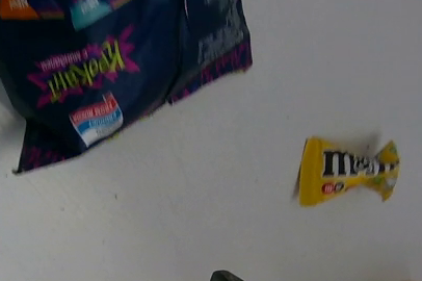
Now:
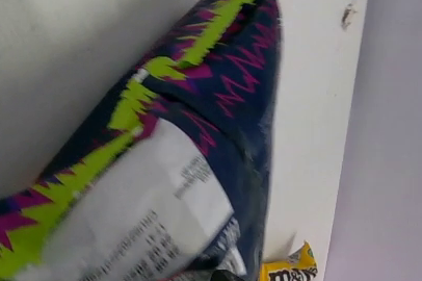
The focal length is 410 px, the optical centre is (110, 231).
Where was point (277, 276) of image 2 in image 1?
[334, 156]
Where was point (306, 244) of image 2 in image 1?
[390, 142]
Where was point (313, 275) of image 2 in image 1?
[393, 172]
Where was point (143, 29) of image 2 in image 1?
out of view
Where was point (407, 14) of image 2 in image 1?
out of view
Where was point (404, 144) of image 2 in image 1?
out of view
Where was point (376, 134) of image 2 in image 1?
out of view
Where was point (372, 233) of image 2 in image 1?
out of view
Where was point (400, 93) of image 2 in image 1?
out of view
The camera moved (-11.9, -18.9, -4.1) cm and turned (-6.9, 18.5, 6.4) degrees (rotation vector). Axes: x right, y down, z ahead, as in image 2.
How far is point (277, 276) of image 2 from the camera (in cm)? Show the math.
Match in image 1: (334, 156)
Lens distortion: small
Without the rotation = (334, 156) rotated by (6.9, -18.5, -6.4) degrees = (176, 99)
Parallax in y = 99 - 276 = -177 px
Pixels from centre = 99 - 231 = -132 px
Depth = (focal length * move down - pixels from centre * move ahead) / parallax = (410 * (-18.9) - (-132) * (-4.1)) / (-177) = (-7749 - 541.2) / (-177) = -8290.2 / (-177) = 46.8 cm
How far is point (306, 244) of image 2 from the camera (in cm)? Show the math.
Match in image 1: (390, 142)
Lens distortion: too large to triangulate
Estimated depth ~ 52.6 cm
